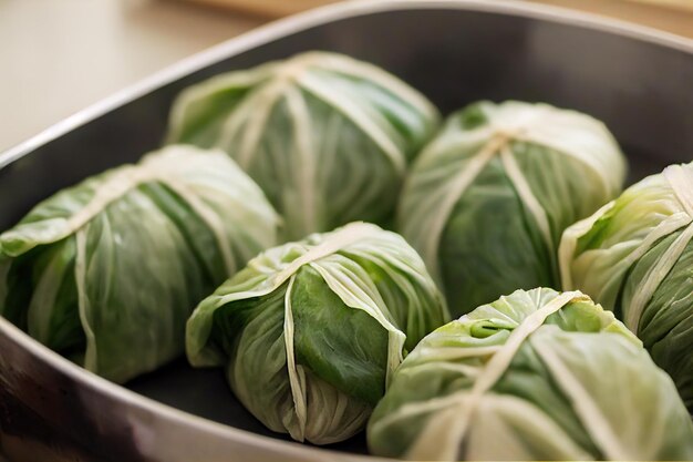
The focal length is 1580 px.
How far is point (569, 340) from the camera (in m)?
0.415
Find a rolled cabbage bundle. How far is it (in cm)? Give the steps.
Pixel: (312, 134)
Edge pixels: (173, 108), (414, 154)
Size in pixels = sqrt((414 - 173)^2 + (154 - 108)^2) = 245 px
Actual size ≈ 8.5 cm
Depth = focal length * actual size / size in pixels = 1580 * 8.5 / 245 = 54.8 cm
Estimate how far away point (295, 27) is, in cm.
59.8
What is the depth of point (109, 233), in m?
0.492
